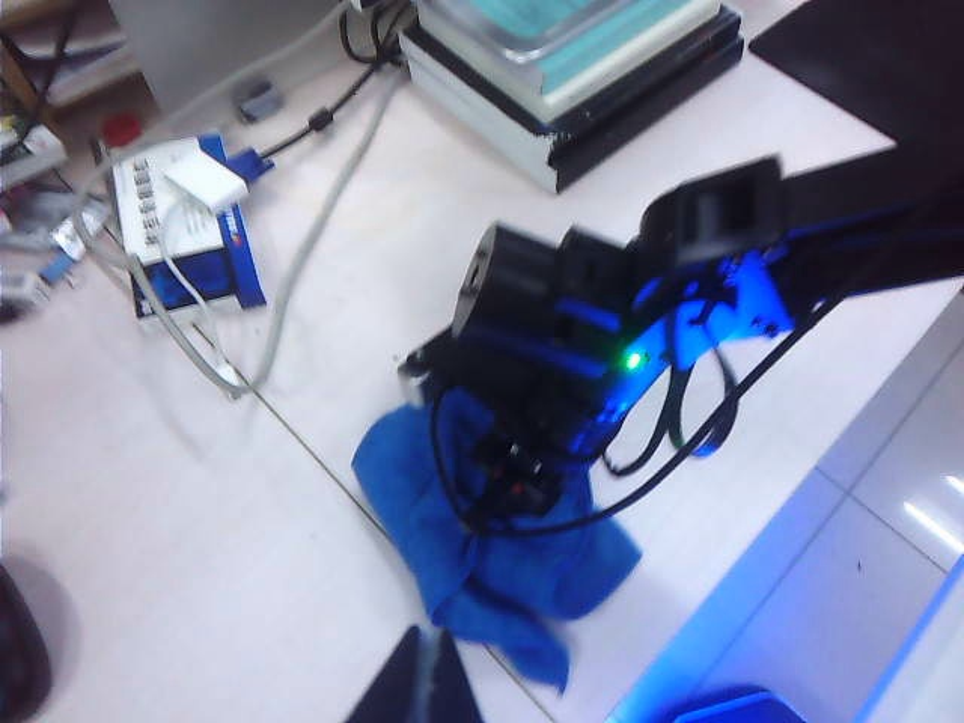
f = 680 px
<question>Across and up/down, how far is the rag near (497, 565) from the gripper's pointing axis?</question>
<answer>8 millimeters right and 248 millimeters down</answer>
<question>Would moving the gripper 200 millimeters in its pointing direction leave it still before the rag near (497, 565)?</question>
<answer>yes</answer>
